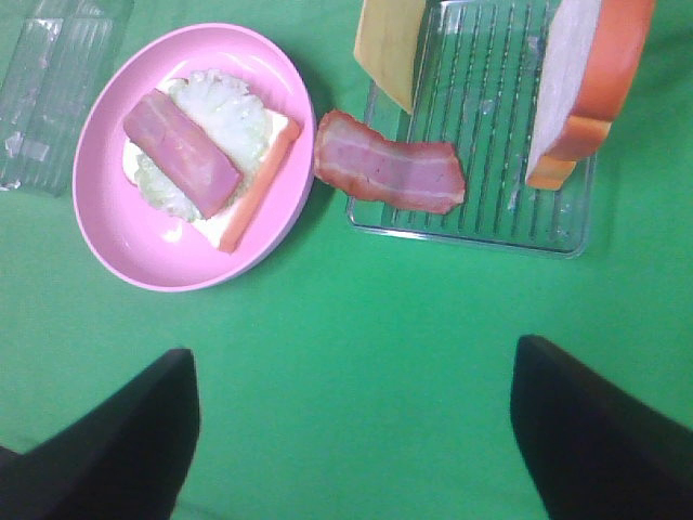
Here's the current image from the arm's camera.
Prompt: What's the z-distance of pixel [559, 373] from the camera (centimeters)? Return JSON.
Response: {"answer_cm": 9.9}

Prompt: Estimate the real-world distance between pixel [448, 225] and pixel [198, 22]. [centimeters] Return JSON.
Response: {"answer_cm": 28.7}

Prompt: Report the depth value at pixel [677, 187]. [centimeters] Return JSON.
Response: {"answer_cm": 31.3}

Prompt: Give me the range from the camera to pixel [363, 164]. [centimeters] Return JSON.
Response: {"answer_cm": 32.6}

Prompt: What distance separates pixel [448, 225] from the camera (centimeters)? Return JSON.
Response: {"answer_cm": 35.3}

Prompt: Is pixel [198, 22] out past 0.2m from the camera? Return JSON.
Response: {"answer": true}

